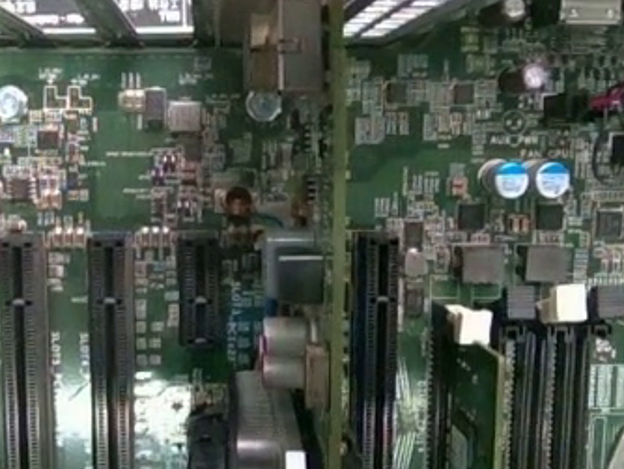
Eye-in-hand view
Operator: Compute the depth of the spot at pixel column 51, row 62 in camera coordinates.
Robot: I'd say 6.3 in.
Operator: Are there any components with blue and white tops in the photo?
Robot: Yes, two round components on the right have blue and white tops.
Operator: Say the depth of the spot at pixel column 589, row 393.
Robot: Roughly 7.3 in from the viewpoint.
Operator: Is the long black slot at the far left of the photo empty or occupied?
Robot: The slot at the far left is empty.
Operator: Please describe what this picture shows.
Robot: The picture shows a green computer circuit board with black slots and many small electronic components, along with an upright card that crosses the view from top to bottom.
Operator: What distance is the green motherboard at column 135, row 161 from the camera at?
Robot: 6.6 in or so.
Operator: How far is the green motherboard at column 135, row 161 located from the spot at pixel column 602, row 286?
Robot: Roughly 4.2 in.
